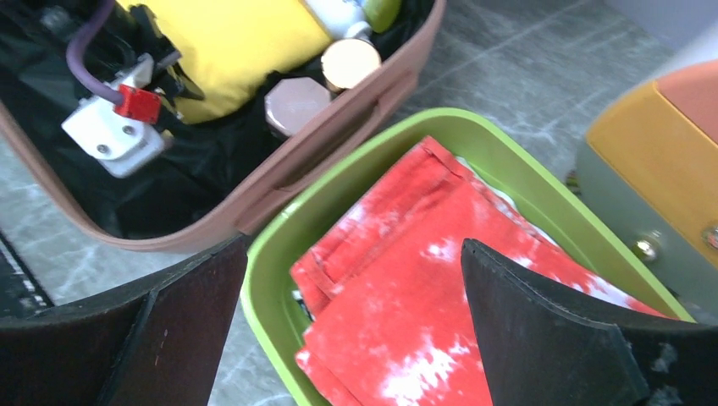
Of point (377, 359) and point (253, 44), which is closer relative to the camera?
point (377, 359)

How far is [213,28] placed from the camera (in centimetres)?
39.7

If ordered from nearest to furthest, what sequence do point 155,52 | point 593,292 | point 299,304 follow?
point 155,52
point 593,292
point 299,304

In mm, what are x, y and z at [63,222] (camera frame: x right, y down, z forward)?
(-335, 24, 403)

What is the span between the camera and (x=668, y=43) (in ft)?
1.440

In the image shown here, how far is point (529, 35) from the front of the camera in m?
0.450

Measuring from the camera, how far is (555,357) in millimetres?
75

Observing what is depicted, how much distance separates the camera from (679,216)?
10.94 inches

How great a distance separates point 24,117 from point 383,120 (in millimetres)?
334

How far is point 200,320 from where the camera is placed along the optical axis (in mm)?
109

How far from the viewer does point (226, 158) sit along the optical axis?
368mm

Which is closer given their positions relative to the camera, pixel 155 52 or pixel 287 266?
pixel 155 52

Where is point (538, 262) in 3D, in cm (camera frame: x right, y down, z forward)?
(14.7, 5.2, 31.1)

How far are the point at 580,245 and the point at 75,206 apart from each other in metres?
0.436

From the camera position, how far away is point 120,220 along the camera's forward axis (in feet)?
1.009

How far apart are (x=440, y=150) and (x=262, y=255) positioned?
0.183 meters

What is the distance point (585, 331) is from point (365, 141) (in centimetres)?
29.0
